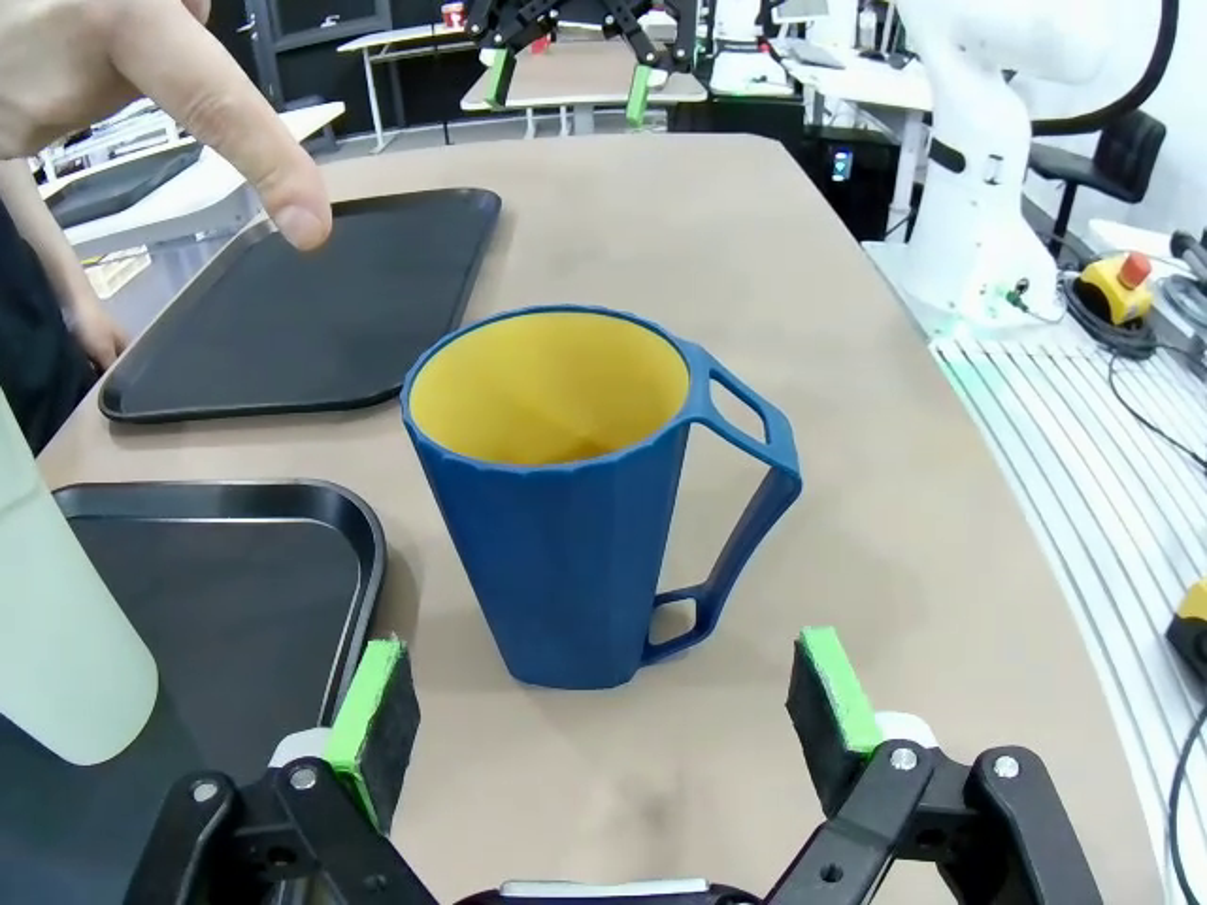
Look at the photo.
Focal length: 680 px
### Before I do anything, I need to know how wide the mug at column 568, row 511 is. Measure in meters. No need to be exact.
0.10 m

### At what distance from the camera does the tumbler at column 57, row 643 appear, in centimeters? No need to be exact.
17 cm

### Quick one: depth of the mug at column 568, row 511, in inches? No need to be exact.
6 in

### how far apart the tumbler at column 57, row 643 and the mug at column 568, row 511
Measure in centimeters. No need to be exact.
18 cm

